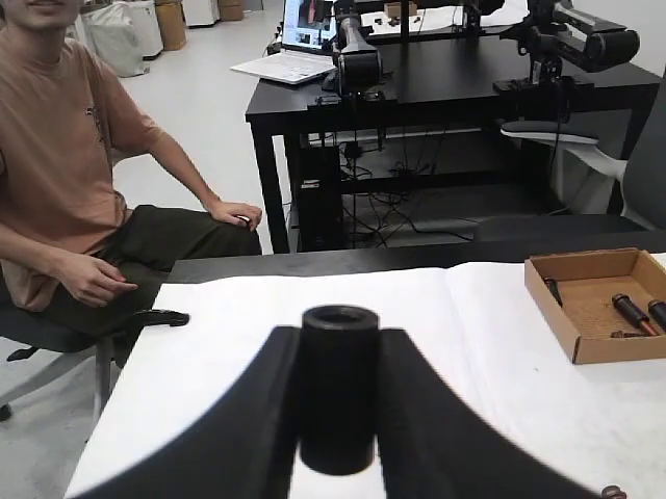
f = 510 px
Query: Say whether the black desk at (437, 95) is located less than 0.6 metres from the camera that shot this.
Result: No
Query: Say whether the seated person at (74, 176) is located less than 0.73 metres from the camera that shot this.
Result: No
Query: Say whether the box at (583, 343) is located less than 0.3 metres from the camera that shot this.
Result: No
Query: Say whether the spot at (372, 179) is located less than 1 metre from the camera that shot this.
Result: No
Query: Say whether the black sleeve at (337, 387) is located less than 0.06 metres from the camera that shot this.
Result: No
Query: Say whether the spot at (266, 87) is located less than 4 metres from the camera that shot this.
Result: Yes
